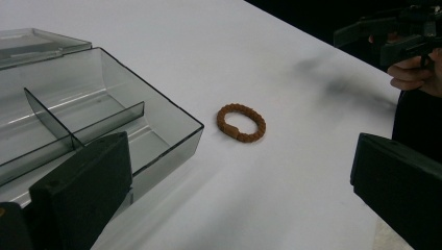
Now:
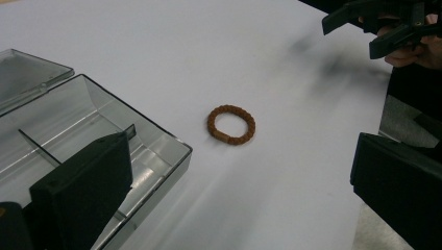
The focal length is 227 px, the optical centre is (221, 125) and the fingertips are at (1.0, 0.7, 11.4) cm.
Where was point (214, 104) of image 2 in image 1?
[225, 102]
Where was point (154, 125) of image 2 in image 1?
[167, 100]
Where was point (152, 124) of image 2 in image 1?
[165, 99]
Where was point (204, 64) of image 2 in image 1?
[217, 68]
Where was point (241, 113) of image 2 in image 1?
[251, 113]
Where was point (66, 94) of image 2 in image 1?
[79, 64]
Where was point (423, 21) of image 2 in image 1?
[435, 34]
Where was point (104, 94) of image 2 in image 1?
[118, 68]
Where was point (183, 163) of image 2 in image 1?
[193, 138]
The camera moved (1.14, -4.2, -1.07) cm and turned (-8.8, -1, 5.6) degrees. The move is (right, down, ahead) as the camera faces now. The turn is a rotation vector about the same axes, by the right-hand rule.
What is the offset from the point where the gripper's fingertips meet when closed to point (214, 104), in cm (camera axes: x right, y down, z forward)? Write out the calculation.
Match in image 1: (225, 102)
Lens distortion: small
Corrected for the turn = (225, 102) rotated by (8.8, 1, -5.6) degrees = (225, 65)
Shift in y = 65 - 104 = -39 px
Pixels from centre = 65 - 125 = -60 px
Depth = (focal length * move down - pixels from centre * move ahead) / shift = (227 * (-4.2) - (-60) * (-1.07)) / (-39) = (-953.4 - 64.2) / (-39) = -1017.6 / (-39) = 26.1 cm
Right of the camera = (x - centre x) * depth / focal length = (214 - 221) * 26.1 / 227 = -0.8 cm
Down from the camera = (y - centre y) * depth / focal length = (104 - 125) * 26.1 / 227 = -2.4 cm
Offset = (right, down, depth) - fingertips = (-0.8, -2.4, 26.1) - (1.0, 0.7, 11.4) = (-1.8, -3.1, 14.7) cm
Between the fingers? no
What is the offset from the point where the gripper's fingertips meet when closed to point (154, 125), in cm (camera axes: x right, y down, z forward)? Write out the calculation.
Match in image 1: (167, 100)
Lens distortion: small
Corrected for the turn = (167, 100) rotated by (8.8, 1, -5.6) degrees = (166, 69)
Shift in y = 69 - 125 = -56 px
Pixels from centre = 69 - 125 = -56 px
Depth = (focal length * move down - pixels from centre * move ahead) / shift = (227 * (-4.2) - (-56) * (-1.07)) / (-56) = (-953.4 - 59.92) / (-56) = -1013.32 / (-56) = 18.1 cm
Right of the camera = (x - centre x) * depth / focal length = (154 - 221) * 18.1 / 227 = -5.3 cm
Down from the camera = (y - centre y) * depth / focal length = (125 - 125) * 18.1 / 227 = 0.0 cm
Offset = (right, down, depth) - fingertips = (-5.3, 0.0, 18.1) - (1.0, 0.7, 11.4) = (-6.3, -0.7, 6.7) cm
Between the fingers? no
